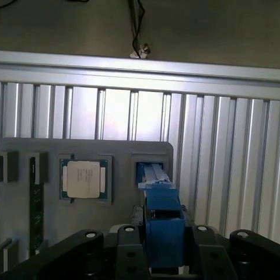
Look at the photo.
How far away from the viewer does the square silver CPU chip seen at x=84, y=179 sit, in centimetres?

25.7

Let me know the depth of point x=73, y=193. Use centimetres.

25.8

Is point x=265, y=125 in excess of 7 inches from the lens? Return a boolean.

True

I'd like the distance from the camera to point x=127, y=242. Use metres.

0.093

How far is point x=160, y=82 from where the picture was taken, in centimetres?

27.4

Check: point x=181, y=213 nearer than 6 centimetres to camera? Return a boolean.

False

